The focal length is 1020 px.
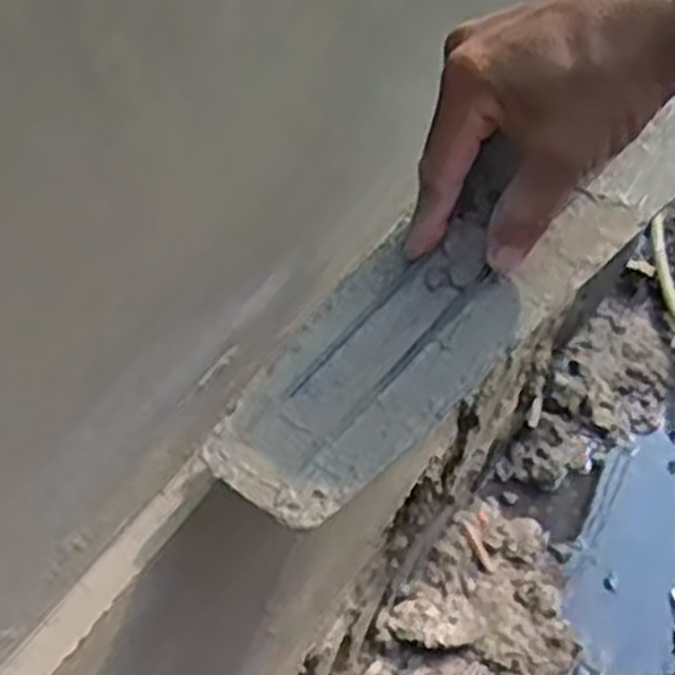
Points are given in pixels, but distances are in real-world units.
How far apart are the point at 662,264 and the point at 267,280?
1.133 meters

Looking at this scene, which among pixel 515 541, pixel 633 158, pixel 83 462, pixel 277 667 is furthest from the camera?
pixel 515 541

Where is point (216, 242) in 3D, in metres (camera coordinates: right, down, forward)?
(-0.046, -0.036, 0.394)

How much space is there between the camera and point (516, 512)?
118.1cm

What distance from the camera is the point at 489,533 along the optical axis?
115.2cm

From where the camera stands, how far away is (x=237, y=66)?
1.205 feet

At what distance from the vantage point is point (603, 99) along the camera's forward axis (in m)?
0.380

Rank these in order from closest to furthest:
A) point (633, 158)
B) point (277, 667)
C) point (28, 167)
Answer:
point (28, 167) < point (633, 158) < point (277, 667)

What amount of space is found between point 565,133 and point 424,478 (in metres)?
0.390

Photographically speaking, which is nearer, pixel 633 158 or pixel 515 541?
pixel 633 158

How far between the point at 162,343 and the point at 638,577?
0.900 meters

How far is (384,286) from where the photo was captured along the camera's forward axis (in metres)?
0.437

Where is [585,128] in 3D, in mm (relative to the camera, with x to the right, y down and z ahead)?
(94, -79, 384)

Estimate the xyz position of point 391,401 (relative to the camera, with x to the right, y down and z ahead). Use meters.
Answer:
(0.022, 0.025, 0.403)

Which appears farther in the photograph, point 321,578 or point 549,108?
point 321,578

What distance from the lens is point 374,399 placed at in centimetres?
40.5

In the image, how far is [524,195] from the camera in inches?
15.69

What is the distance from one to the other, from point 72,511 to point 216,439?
2.37 inches

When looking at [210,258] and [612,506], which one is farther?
[612,506]

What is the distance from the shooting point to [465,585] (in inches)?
43.17

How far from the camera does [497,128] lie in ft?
1.291

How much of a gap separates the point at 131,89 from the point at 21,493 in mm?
135

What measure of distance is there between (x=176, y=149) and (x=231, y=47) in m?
0.042
